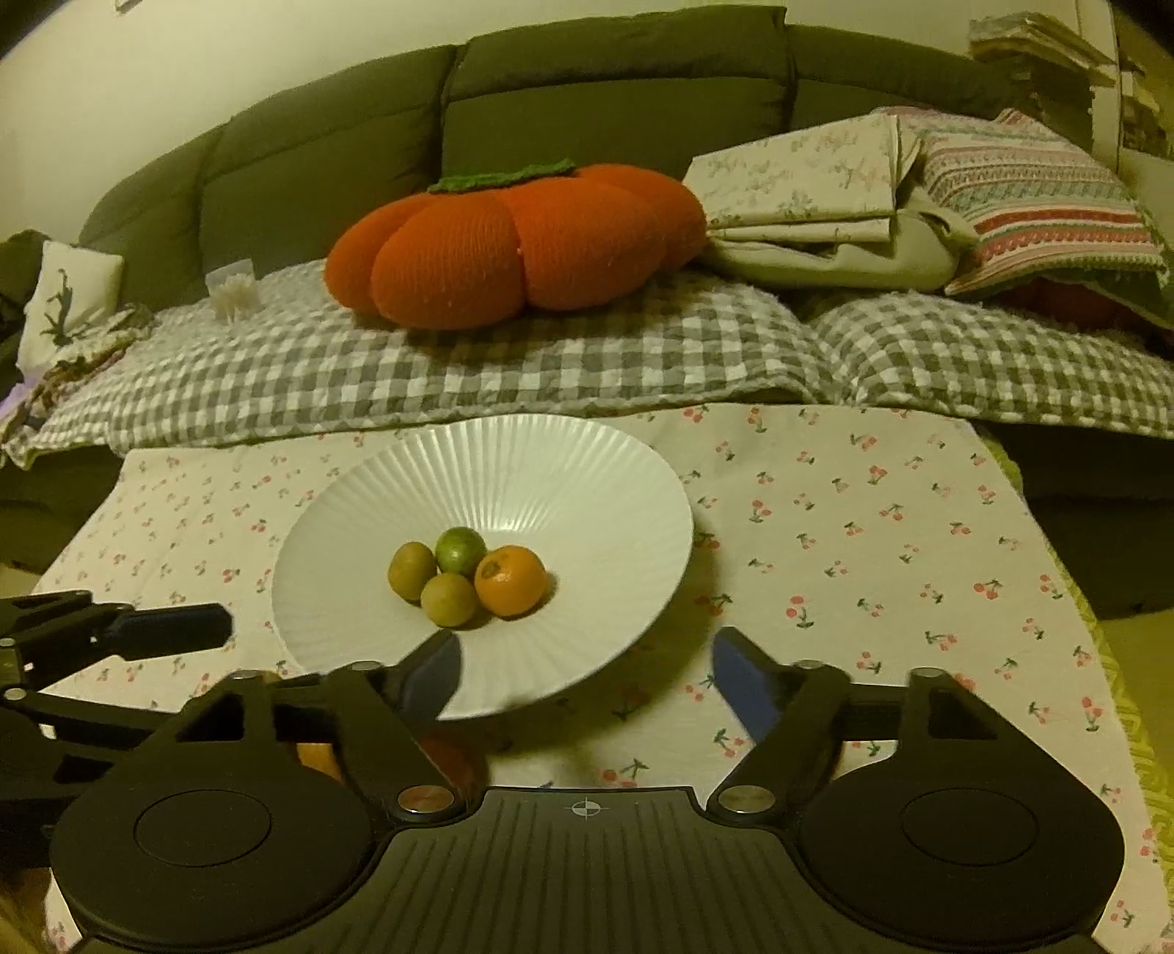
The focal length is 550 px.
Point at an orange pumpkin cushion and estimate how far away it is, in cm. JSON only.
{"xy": [580, 240], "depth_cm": 37.1}
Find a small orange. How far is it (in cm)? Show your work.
Position in the image: (511, 574)
Edges: (478, 597), (542, 565)
Size in pixels = √((542 − 478)² + (597 − 565)²) = 72 px
True size ≈ 3.4 cm
Distance from the camera = focal length × true size / size in pixels = 550 × 3.4 / 72 = 26.0 cm
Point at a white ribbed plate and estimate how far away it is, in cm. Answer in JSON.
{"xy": [577, 492], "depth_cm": 30.3}
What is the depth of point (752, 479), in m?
0.329
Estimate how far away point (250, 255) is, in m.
0.852
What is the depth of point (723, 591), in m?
0.263
